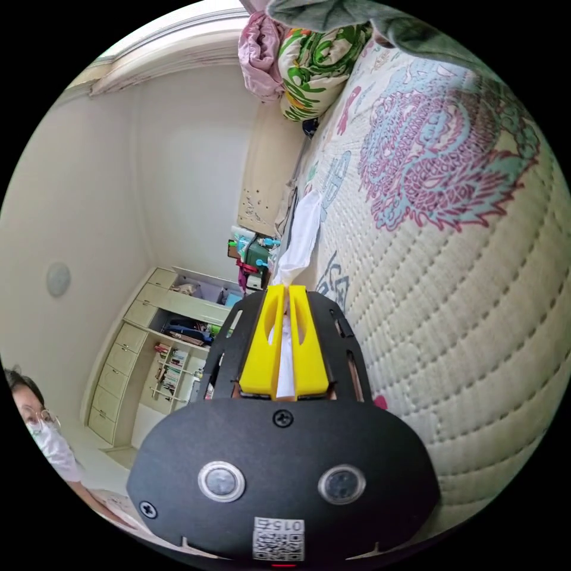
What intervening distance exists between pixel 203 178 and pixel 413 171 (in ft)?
6.966

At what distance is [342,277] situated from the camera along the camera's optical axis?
0.523 feet

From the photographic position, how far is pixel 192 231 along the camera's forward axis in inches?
80.98

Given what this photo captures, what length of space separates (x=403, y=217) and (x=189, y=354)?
2987 mm

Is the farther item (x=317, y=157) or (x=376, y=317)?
(x=317, y=157)

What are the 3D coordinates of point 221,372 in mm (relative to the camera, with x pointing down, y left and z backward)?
(34, 27, -64)

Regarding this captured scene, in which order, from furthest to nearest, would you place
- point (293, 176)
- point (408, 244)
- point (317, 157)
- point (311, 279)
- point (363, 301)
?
point (293, 176) > point (317, 157) > point (311, 279) > point (363, 301) > point (408, 244)

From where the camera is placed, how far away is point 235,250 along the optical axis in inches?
85.27

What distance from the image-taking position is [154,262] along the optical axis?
2.551 m

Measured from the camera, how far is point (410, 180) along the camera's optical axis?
0.265ft

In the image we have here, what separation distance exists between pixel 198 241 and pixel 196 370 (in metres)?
1.957

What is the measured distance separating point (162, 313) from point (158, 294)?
12.73 inches

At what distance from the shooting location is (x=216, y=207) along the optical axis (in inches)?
70.66

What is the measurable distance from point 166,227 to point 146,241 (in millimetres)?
603

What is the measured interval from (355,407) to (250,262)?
6.482 feet

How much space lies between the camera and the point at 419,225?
0.074 meters

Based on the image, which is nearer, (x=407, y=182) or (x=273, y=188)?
(x=407, y=182)

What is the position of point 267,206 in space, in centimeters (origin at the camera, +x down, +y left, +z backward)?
(-89.6, 20.0, -166.2)

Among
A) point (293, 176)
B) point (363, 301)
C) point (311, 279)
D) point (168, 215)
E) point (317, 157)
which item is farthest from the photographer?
point (168, 215)

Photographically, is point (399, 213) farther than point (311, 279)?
No

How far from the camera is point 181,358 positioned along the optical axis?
2234 millimetres

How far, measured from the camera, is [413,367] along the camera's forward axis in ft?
0.200

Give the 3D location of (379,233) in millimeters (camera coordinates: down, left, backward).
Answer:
(-43, -70, -112)
